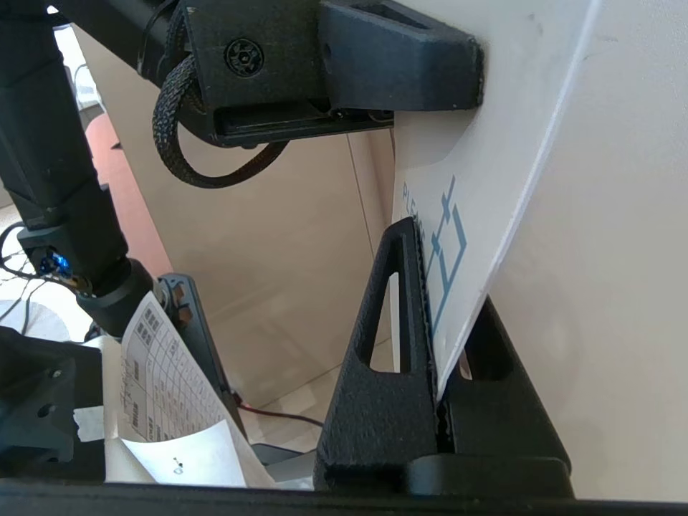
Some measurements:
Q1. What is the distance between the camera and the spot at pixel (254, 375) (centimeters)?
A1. 106.5 centimeters

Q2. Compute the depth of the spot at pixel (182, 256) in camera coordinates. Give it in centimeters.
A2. 83.1 centimeters

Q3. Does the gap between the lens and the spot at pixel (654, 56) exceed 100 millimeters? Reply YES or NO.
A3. YES

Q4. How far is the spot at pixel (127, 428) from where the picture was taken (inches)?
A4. 10.8 inches

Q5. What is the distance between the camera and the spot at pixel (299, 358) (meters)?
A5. 1.108 meters

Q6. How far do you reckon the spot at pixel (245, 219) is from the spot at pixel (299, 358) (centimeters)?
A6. 40.8 centimeters

